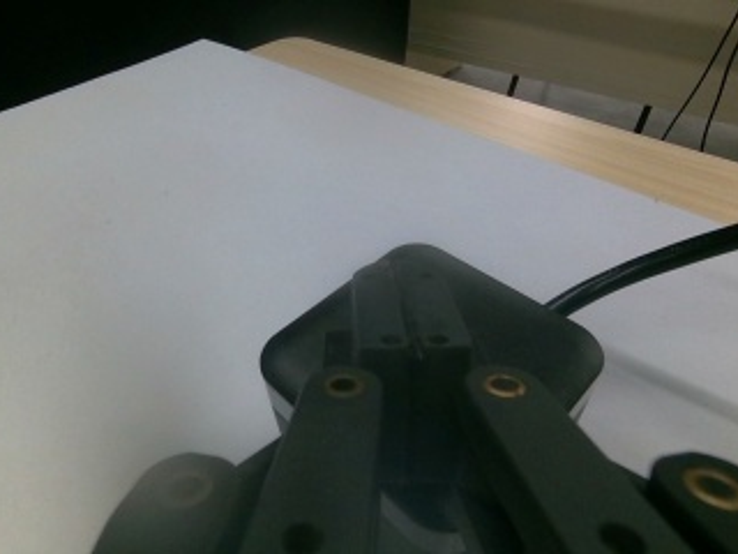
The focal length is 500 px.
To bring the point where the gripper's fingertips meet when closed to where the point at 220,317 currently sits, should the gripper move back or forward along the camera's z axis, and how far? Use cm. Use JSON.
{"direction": "forward", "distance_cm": 8.8}

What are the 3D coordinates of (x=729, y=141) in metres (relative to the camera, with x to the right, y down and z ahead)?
(0.858, -0.321, 1.222)

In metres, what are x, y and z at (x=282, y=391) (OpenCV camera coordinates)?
(-0.016, 0.021, 0.091)

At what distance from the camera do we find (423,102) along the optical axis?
378 millimetres

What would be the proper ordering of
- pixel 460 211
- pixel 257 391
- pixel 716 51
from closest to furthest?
pixel 257 391
pixel 460 211
pixel 716 51

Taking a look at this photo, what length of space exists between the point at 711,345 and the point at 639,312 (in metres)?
0.025

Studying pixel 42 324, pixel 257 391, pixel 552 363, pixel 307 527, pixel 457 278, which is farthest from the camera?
pixel 42 324

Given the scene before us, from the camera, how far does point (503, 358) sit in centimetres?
9.3

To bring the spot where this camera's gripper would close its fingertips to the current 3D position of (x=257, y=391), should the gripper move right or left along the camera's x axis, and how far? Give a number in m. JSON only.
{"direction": "left", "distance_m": 0.043}

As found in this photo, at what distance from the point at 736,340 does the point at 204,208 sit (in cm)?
23.8

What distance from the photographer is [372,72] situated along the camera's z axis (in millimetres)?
425

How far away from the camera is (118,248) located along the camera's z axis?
23.6cm

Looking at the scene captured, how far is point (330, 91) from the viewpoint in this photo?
35.6 centimetres

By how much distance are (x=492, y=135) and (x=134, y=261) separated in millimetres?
236

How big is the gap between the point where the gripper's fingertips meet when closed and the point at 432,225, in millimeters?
135

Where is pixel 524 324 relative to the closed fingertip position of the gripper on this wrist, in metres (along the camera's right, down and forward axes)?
(0.026, 0.003, -0.015)

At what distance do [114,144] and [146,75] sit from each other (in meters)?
0.118

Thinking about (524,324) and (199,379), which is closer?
(524,324)

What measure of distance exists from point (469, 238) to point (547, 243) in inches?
1.35

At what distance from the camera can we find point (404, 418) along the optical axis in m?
0.078

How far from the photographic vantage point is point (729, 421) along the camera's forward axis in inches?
6.39

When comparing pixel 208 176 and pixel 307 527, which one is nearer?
pixel 307 527

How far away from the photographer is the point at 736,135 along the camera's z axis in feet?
3.940

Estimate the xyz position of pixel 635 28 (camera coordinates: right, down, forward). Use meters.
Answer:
(0.611, -0.570, 1.171)

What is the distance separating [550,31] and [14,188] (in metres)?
1.342

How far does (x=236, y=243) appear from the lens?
235 millimetres

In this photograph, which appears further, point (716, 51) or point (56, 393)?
point (716, 51)
